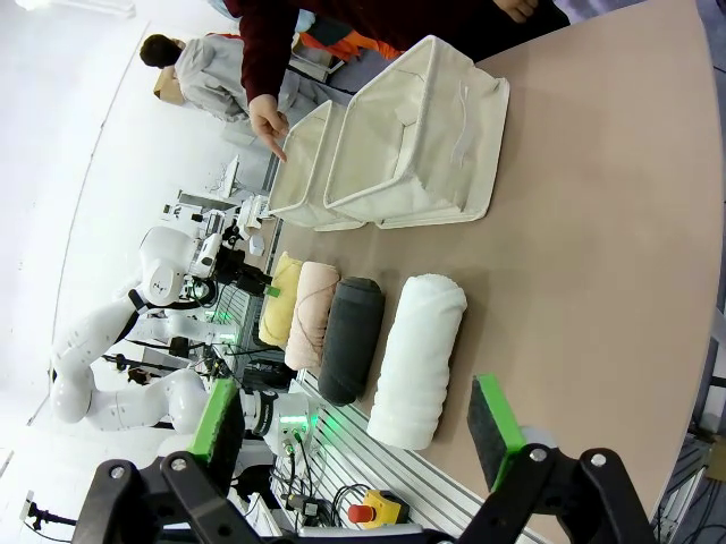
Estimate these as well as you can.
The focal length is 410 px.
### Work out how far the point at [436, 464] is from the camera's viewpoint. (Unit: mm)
~481 millimetres

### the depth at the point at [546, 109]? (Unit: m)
~0.454 metres

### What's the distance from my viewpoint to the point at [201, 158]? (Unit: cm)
~473.1 centimetres

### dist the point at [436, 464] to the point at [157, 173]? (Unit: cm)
~508.3 centimetres

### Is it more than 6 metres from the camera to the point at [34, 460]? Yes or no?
No

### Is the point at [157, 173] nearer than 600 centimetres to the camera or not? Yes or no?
Yes

